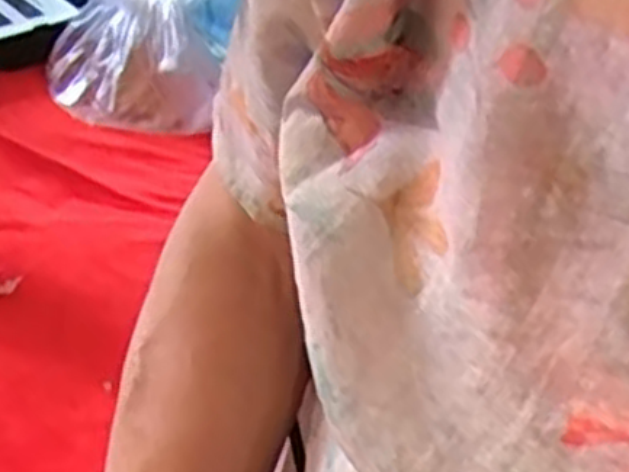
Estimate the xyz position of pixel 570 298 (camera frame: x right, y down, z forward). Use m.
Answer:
(0.055, 0.014, 0.209)

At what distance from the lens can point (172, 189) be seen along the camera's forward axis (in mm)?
746

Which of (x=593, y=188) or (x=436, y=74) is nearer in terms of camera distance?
(x=593, y=188)

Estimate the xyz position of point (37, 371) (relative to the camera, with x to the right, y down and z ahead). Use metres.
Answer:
(-0.176, 0.086, 0.599)

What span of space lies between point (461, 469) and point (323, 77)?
0.329 feet

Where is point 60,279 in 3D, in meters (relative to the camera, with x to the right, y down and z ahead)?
(-0.177, 0.030, 0.659)

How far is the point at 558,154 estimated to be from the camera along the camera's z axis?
205mm

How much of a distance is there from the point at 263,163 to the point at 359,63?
84 mm

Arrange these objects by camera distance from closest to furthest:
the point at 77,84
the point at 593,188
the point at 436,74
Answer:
1. the point at 593,188
2. the point at 436,74
3. the point at 77,84

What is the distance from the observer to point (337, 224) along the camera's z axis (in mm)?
235

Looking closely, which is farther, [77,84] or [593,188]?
[77,84]

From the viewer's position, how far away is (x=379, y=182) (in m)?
0.237

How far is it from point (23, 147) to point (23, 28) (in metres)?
0.167

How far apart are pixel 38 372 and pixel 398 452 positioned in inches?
16.83

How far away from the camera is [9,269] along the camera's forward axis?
2.166 ft

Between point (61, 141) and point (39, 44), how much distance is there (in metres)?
0.165

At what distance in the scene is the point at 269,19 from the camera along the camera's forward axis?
0.865 feet

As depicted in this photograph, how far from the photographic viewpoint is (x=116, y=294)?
2.121 ft

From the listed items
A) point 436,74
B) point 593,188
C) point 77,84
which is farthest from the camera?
point 77,84

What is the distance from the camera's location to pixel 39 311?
2.088ft

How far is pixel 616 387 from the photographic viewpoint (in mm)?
205

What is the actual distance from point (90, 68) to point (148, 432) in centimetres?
53.6

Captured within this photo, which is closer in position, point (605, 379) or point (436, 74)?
point (605, 379)
